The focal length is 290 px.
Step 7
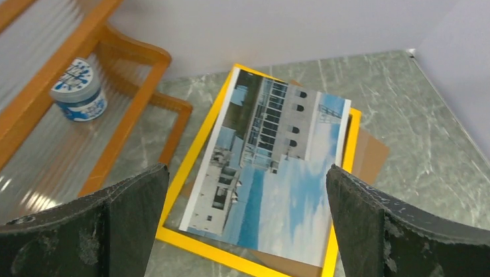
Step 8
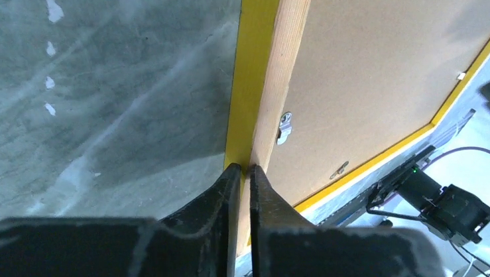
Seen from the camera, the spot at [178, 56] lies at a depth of 0.104 m.
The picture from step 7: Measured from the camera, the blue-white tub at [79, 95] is 0.386 m away.
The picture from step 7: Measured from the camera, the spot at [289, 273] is 0.517 m away.
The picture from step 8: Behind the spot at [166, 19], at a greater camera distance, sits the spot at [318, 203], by 0.195 m.
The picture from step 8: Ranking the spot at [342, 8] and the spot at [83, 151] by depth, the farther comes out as the spot at [342, 8].
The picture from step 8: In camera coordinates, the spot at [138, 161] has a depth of 0.125 m.
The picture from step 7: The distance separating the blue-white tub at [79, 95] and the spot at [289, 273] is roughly 0.446 m.
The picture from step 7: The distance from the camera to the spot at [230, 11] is 0.577 m.
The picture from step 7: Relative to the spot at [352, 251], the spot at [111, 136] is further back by 0.317 m.
